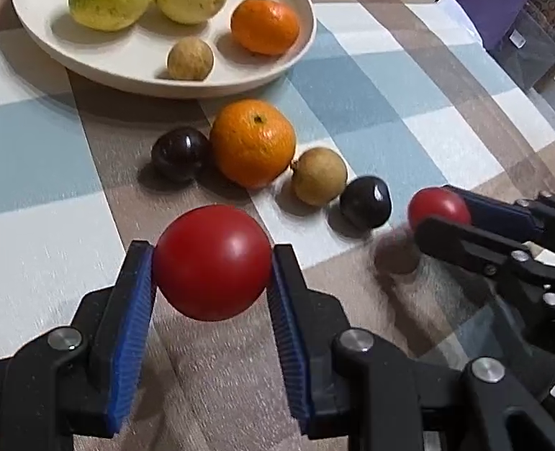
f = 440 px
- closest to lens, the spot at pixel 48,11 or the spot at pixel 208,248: The spot at pixel 208,248.
